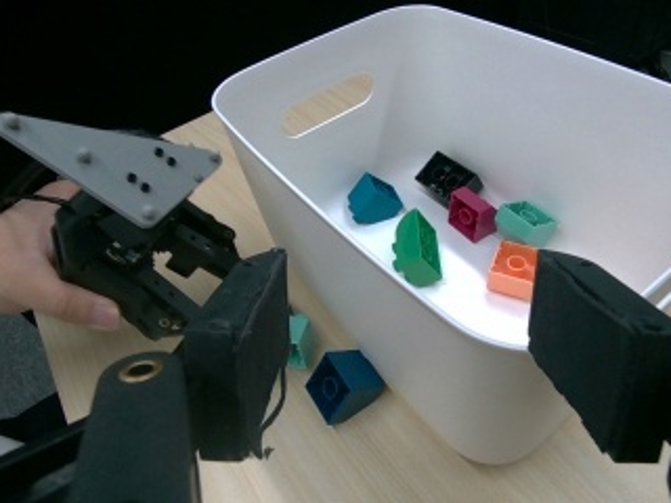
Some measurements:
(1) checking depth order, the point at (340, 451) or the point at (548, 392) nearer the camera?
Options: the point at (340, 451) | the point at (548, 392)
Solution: the point at (548, 392)
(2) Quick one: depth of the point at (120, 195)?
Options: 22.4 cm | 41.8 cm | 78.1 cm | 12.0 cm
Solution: 22.4 cm
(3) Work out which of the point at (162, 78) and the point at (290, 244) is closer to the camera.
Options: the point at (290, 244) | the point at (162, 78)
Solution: the point at (290, 244)
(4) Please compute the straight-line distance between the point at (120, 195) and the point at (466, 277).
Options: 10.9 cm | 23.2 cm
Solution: 23.2 cm
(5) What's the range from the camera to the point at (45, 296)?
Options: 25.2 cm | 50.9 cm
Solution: 25.2 cm
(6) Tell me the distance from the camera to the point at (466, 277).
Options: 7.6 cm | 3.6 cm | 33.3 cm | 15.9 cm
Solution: 33.3 cm
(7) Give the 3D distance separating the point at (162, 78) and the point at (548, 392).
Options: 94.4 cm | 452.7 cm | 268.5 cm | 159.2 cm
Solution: 94.4 cm
